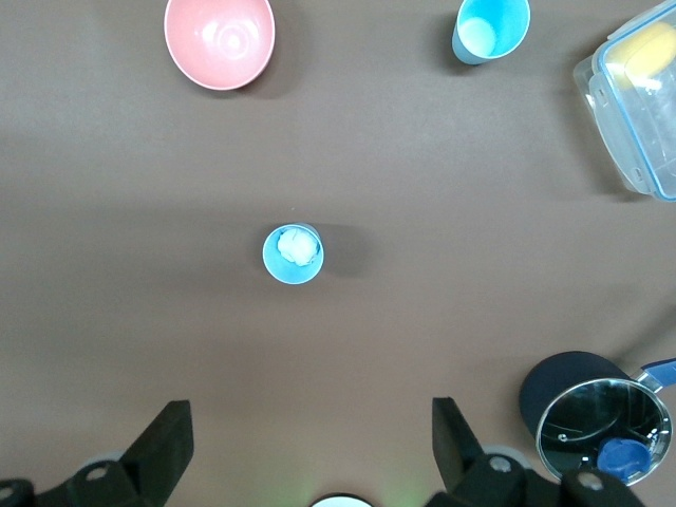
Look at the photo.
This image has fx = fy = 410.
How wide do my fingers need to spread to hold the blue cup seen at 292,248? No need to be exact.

I'd put it at 0.08m.

